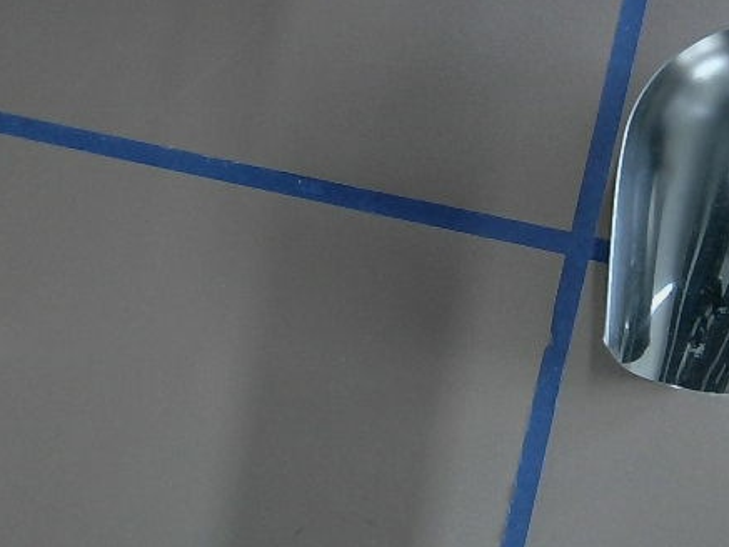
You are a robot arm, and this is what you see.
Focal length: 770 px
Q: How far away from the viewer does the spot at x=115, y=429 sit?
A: The depth is 36.7 cm.
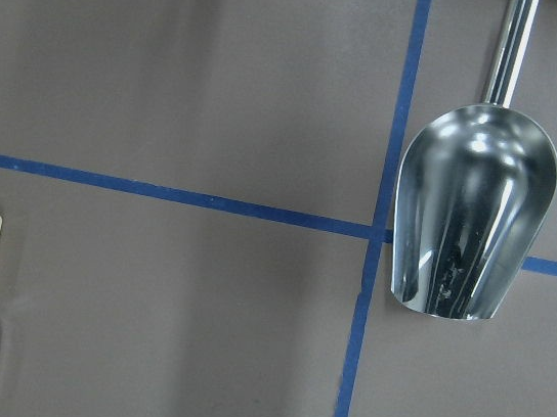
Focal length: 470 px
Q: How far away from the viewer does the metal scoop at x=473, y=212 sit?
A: The depth is 30.7 cm.
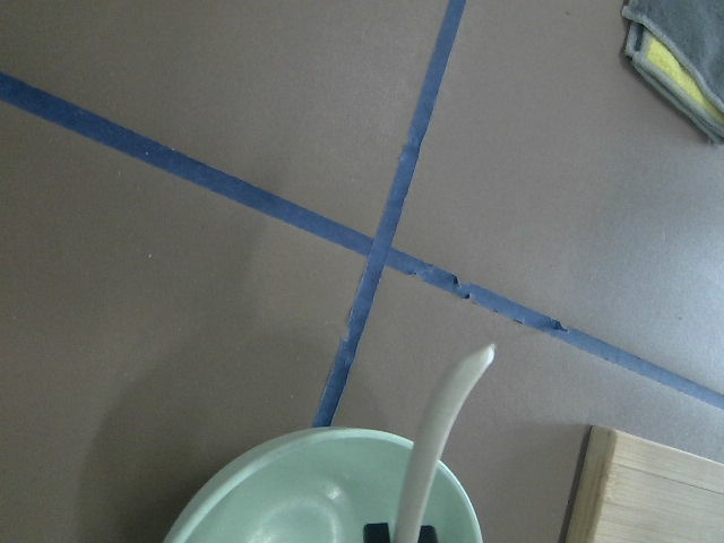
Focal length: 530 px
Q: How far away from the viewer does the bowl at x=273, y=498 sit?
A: The depth is 22.0 cm.
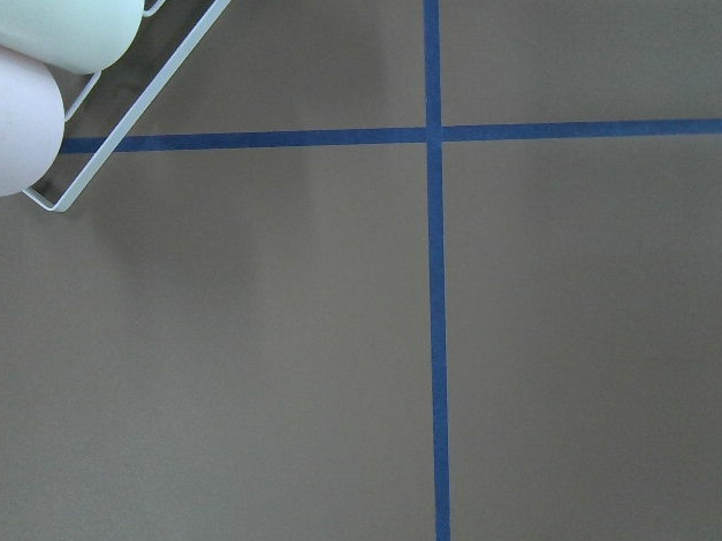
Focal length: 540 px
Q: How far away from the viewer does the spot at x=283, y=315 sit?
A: The depth is 35.5 cm.
